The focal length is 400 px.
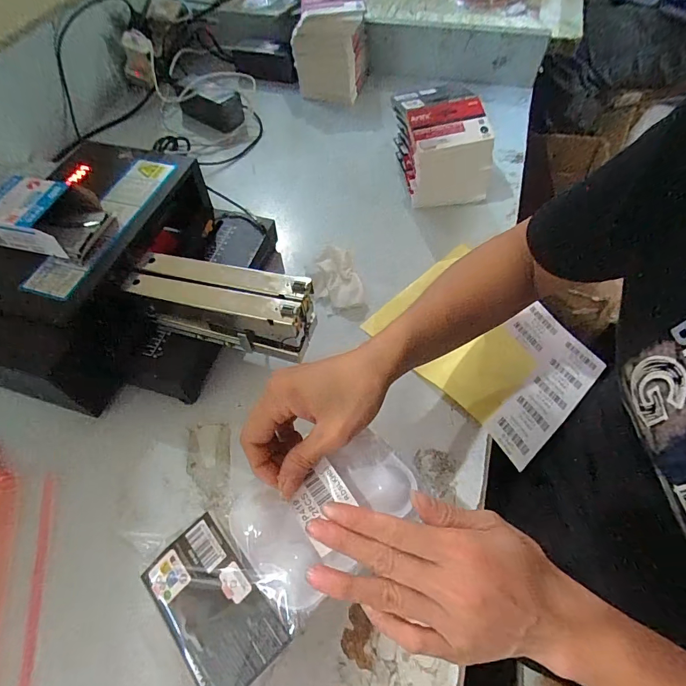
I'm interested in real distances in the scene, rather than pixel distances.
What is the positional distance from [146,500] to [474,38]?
0.894 m

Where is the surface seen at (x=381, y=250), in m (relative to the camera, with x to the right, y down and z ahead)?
(0.056, -0.136, 0.602)

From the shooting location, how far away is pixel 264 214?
2.040 feet

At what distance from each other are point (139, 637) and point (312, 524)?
0.703ft

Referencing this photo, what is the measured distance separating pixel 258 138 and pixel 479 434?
0.599m

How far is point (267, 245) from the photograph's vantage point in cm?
50.3

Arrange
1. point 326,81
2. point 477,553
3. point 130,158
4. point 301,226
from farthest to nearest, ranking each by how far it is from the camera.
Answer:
point 326,81 > point 301,226 > point 130,158 > point 477,553

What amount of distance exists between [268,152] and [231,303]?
42.6 cm

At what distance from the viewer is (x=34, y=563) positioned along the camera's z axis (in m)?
0.337

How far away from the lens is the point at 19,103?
0.619 metres

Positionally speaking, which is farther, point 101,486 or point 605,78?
point 605,78

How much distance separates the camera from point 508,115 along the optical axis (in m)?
0.733

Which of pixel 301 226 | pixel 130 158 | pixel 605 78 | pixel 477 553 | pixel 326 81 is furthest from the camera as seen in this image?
pixel 605 78

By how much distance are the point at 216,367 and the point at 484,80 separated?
72.1 cm

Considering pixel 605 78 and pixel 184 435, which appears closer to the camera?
pixel 184 435

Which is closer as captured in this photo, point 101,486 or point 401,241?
point 101,486

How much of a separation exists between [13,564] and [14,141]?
24.72 inches

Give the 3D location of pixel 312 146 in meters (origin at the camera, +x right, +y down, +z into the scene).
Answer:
(-0.055, -0.333, 0.690)

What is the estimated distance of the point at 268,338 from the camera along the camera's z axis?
0.380 metres

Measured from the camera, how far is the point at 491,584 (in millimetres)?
216

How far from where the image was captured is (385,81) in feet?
2.550

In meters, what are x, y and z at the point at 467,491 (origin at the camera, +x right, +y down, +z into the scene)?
(0.117, 0.142, 0.378)

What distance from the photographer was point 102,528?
0.355 meters
